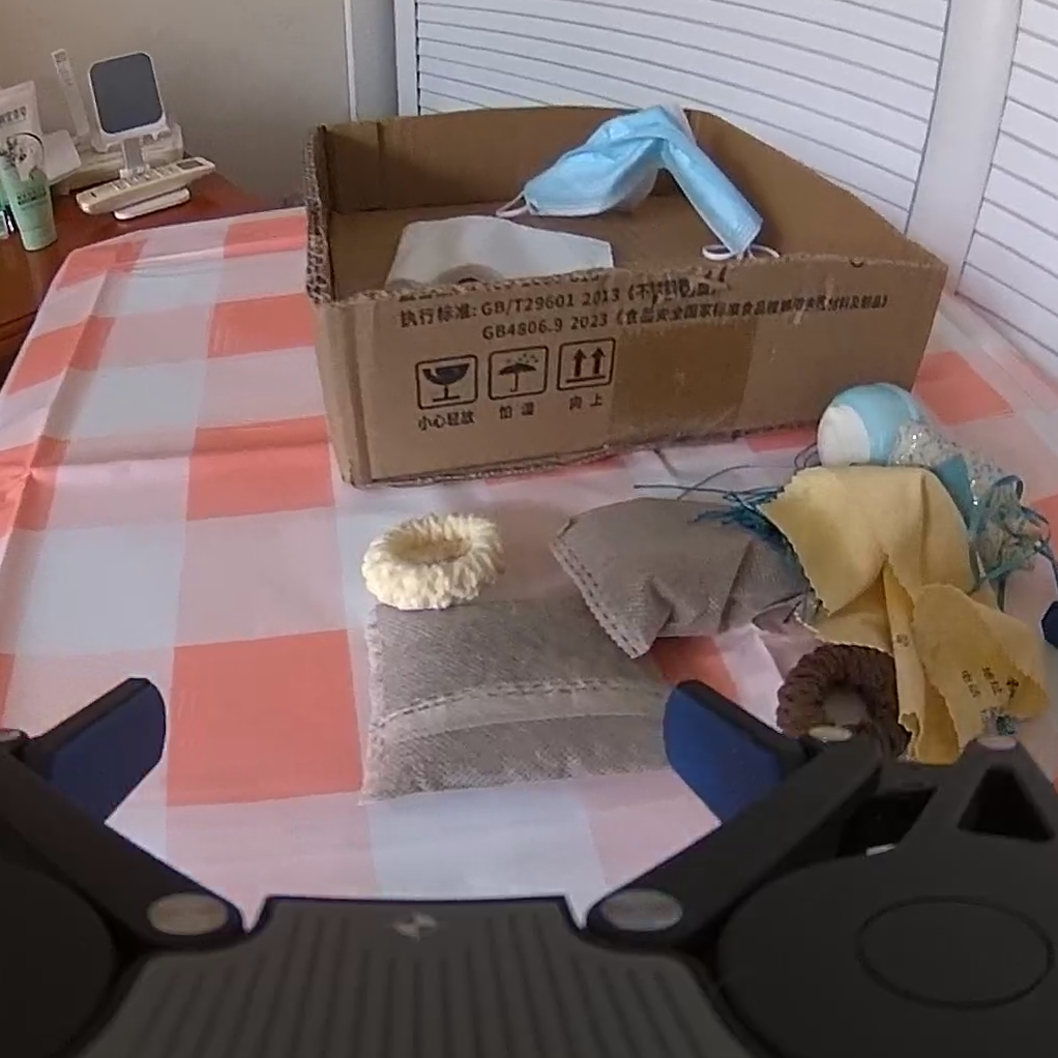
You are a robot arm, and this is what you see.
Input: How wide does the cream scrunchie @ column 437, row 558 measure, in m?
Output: My estimate is 0.043 m.
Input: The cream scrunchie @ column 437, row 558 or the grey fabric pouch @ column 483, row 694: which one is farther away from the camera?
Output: The cream scrunchie is deeper.
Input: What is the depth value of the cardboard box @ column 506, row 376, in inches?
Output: 10.1 in from the camera.
